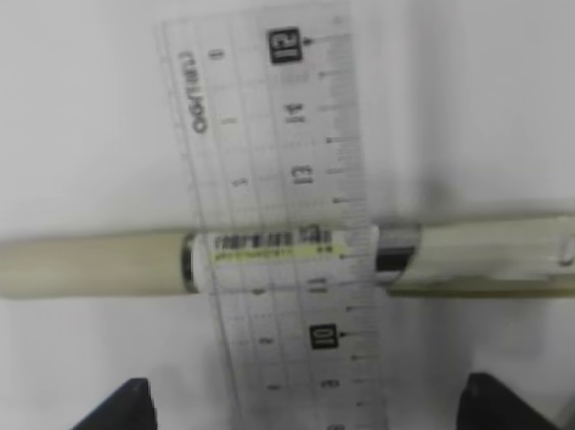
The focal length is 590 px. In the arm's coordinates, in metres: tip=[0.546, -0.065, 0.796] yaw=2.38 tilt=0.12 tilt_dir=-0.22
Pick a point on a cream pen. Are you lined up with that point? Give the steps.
Cream pen: at (89, 262)
Where the gripper would land: (302, 393)
Gap right in the picture ~ -0.040 m
Gap up in the picture ~ 0.029 m
Picture right, in the arm's axes = (cos(yaw), sin(yaw)) = (cos(2.38), sin(2.38)) = (-0.724, 0.690)
Picture up, in the arm's axes = (-sin(yaw), cos(yaw)) = (-0.690, -0.724)
Move = gap right * picture right + gap up * picture up = -0.040 * (-0.724, 0.690) + 0.029 * (-0.690, -0.724) = (0.009, -0.049) m
Goal = tip + move = (0.546, -0.065) + (0.009, -0.049) = (0.555, -0.114) m
Length of the move = sqrt(0.009**2 + (-0.049)**2) = 0.050 m
Lined up (within 0.02 m)? 0.050 >= 0.02, so no
